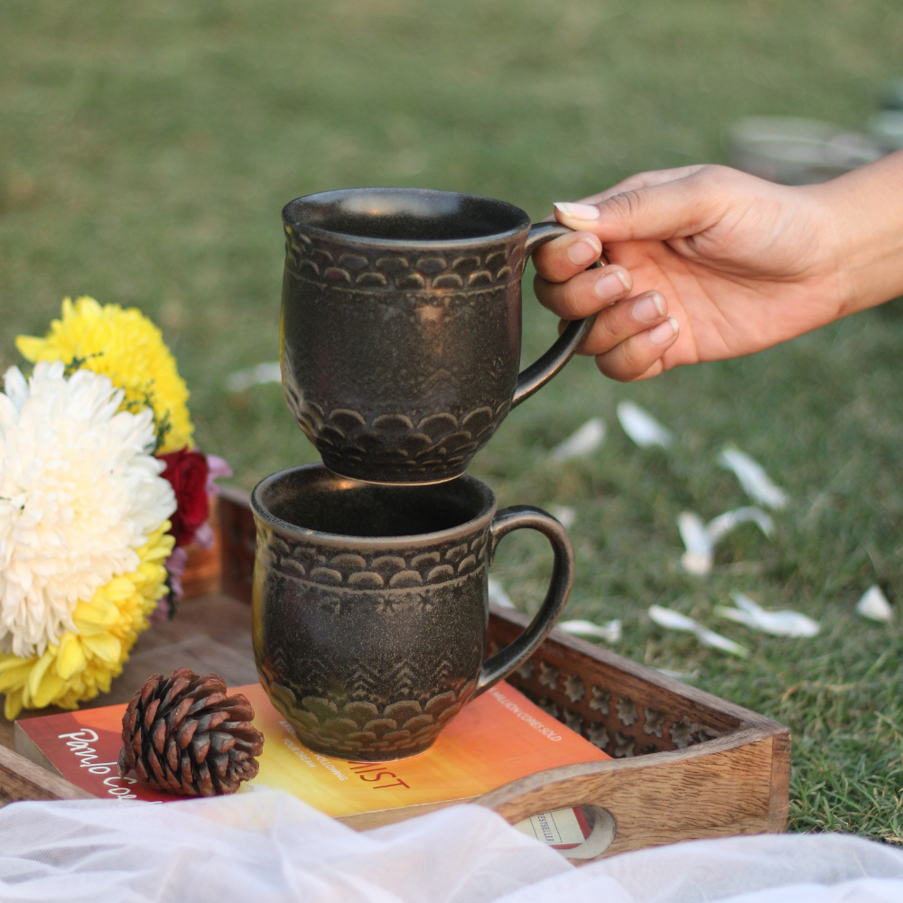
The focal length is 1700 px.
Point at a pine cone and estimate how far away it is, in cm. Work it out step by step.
Pixel: (190, 735)
Edge pixels: (123, 717), (258, 753)
Size in the image = sqrt((258 - 123)^2 + (753 - 717)^2) = 140 px
Real size ≈ 4.6 cm
Distance from the camera = focal length * real size / size in the image = 1700 * 4.6 / 140 = 55.9 cm
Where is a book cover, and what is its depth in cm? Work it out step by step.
Pixel: (332, 782)
Edge pixels: (16, 746), (603, 755)
Size in the image = sqrt((603 - 16)^2 + (755 - 746)^2) = 587 px
Real size ≈ 20.6 cm
Distance from the camera = focal length * real size / size in the image = 1700 * 20.6 / 587 = 59.7 cm
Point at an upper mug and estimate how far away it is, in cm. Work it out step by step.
Pixel: (409, 326)
Edge pixels: (393, 480), (423, 190)
Size in the image = sqrt((423 - 393)^2 + (480 - 190)^2) = 292 px
Real size ≈ 9.4 cm
Distance from the camera = focal length * real size / size in the image = 1700 * 9.4 / 292 = 54.7 cm
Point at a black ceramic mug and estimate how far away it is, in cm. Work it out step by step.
Pixel: (384, 605)
Edge pixels: (267, 689), (533, 507)
Size in the image = sqrt((533 - 267)^2 + (689 - 507)^2) = 322 px
Real size ≈ 10.9 cm
Distance from the camera = focal length * real size / size in the image = 1700 * 10.9 / 322 = 57.5 cm
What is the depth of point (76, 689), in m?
0.645
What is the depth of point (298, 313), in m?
0.556
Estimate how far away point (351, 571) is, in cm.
55.6
